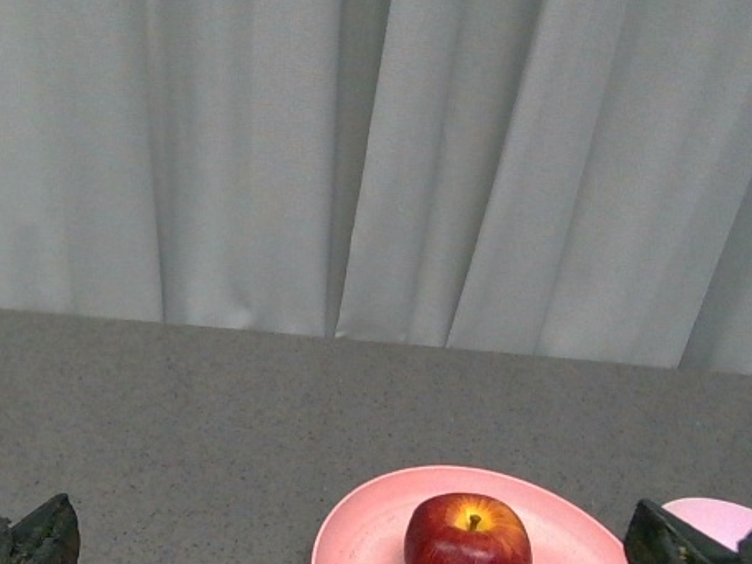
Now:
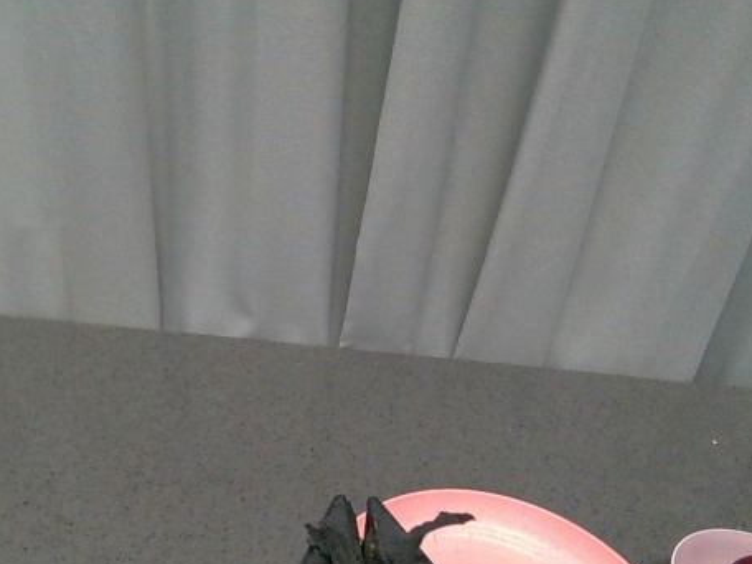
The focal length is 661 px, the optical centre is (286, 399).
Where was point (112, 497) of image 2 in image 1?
[119, 477]
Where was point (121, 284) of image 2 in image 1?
[124, 278]
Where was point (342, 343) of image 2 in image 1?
[338, 334]
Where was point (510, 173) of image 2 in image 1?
[497, 167]
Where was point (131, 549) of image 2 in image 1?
[137, 524]
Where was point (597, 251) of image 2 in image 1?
[583, 242]
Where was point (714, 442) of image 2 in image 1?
[697, 424]
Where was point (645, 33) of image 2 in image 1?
[624, 32]
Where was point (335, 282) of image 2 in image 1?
[331, 275]
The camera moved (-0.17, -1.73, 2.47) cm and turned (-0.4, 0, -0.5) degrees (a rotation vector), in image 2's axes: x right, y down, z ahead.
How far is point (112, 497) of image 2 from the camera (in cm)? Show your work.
Match in image 1: (119, 477)
Lens distortion: small
Without the rotation = (119, 477) rotated by (0.4, 0, 0.5) degrees = (118, 471)
Parallax in y = 471 - 497 = -26 px
Pixels from centre = 471 - 399 = 72 px
Depth = (focal length * move down - pixels from centre * move ahead) / parallax = (661 * (-1.73) - 72 * 2.47) / (-26) = (-1143.53 - 177.84) / (-26) = -1321.37 / (-26) = 50.8 cm
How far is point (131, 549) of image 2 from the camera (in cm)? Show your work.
Match in image 1: (137, 524)
Lens distortion: small
Without the rotation = (137, 524) rotated by (0.4, 0, 0.5) degrees = (136, 518)
Parallax in y = 518 - 549 = -31 px
Pixels from centre = 518 - 399 = 119 px
Depth = (focal length * move down - pixels from centre * move ahead) / parallax = (661 * (-1.73) - 119 * 2.47) / (-31) = (-1143.53 - 293.93) / (-31) = -1437.46 / (-31) = 46.4 cm
